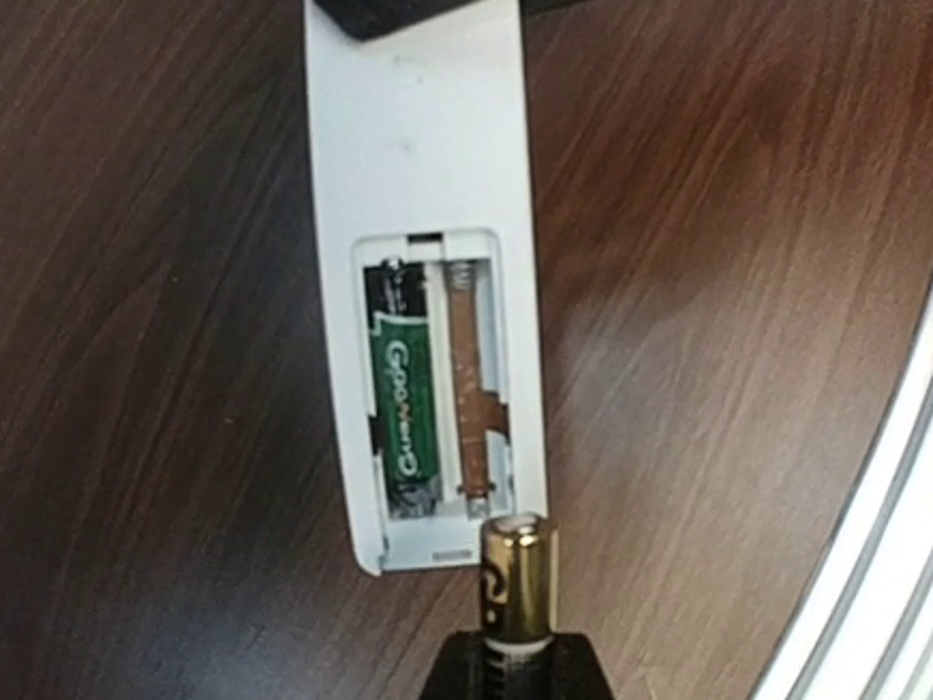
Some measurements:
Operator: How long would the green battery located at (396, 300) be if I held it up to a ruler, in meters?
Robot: Approximately 0.045 m.
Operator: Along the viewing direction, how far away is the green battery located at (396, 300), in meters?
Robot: Approximately 0.117 m.
